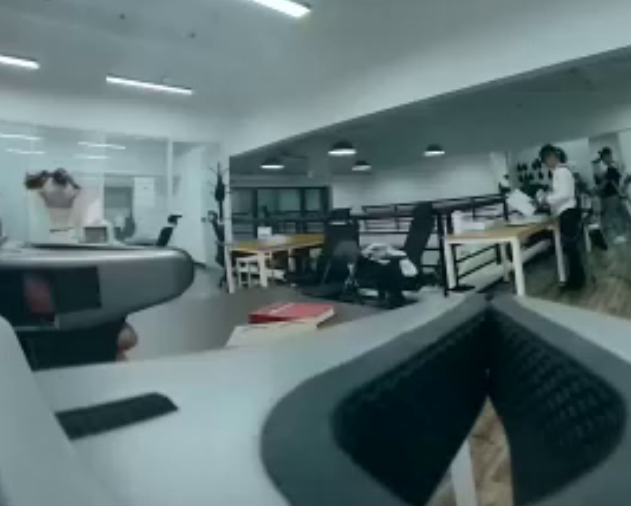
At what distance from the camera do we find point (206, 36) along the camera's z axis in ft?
15.381

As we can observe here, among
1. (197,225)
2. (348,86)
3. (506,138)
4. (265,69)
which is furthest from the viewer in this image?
(197,225)

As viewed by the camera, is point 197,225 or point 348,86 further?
point 197,225

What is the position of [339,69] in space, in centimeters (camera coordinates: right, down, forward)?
(15.0, -208.9, 395.8)

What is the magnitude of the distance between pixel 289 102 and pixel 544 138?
144.19 inches

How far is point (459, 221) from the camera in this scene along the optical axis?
308.0 cm

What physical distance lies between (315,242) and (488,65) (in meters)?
2.737

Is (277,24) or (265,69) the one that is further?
(265,69)

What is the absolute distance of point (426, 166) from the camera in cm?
523.1

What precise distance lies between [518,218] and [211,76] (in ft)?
17.111

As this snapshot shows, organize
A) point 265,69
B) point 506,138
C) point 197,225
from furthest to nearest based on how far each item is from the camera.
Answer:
point 197,225
point 265,69
point 506,138

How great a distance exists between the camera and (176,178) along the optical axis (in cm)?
617.2

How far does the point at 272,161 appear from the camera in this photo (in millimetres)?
6124

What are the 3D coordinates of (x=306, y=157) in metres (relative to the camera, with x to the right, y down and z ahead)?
(-0.204, -1.518, 6.011)

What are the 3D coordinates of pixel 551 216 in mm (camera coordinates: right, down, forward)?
(2241, -241, 3011)

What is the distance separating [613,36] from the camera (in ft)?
5.232

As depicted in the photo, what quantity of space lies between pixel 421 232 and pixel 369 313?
83.02 inches

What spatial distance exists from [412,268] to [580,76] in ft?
12.243

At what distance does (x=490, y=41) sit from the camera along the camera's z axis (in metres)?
2.406

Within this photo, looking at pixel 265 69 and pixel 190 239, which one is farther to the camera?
pixel 190 239

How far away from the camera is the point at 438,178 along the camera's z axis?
510.2 centimetres

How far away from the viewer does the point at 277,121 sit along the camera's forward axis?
5095mm

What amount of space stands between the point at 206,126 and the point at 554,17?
17.636 ft
